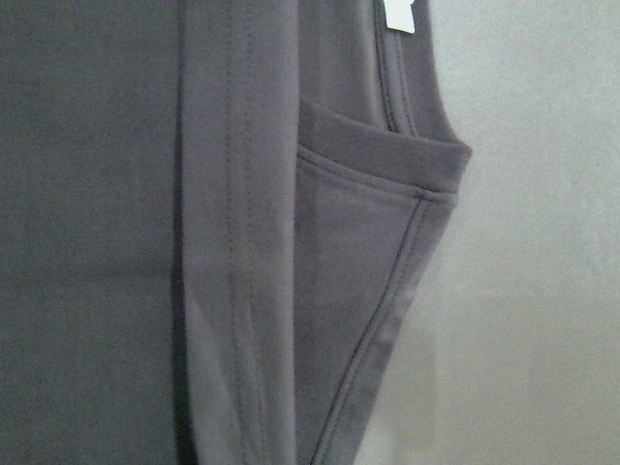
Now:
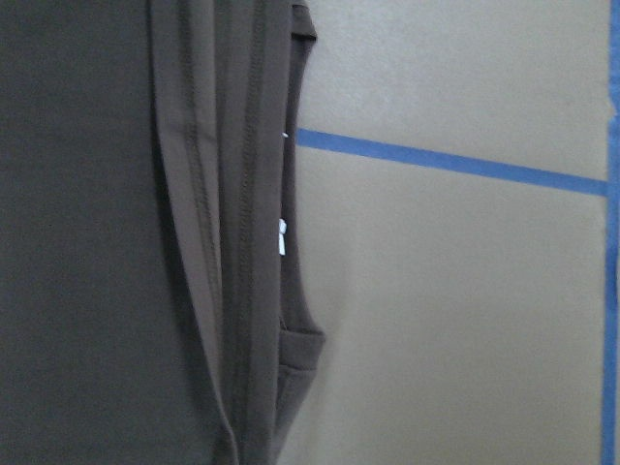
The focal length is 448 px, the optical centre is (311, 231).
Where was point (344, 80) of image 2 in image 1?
out of view
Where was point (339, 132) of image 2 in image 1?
out of view
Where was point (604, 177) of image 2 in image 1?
out of view
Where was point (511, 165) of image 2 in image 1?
out of view
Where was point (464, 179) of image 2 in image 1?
out of view
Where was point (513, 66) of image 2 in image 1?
out of view
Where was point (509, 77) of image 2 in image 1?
out of view
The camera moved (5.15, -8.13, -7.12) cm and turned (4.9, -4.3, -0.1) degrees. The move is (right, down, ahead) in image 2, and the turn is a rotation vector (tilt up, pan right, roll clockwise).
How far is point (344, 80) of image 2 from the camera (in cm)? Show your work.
In image 1: out of view, so can't triangulate
Depth ≈ 26.1 cm
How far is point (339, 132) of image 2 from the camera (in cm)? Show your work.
In image 1: out of view, so can't triangulate
Depth ≈ 25.6 cm
